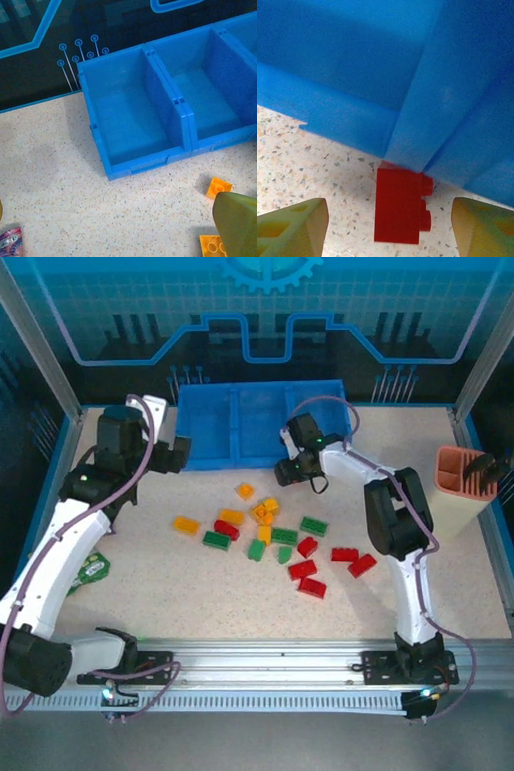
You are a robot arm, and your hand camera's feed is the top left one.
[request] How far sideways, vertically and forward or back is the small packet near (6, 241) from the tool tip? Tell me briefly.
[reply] Roughly 0.169 metres to the left, 0.271 metres down and 0.163 metres forward.
